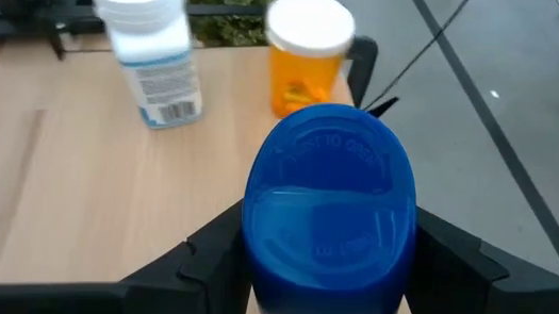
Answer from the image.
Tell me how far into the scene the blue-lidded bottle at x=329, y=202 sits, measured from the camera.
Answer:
~8.0 cm.
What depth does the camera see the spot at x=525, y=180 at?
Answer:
~132.9 cm.
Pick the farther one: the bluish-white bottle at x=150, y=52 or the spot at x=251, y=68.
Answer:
The spot at x=251, y=68.
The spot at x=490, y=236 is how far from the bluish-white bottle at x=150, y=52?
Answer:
~134.8 cm.
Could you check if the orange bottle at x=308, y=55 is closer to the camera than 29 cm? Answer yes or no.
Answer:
Yes.
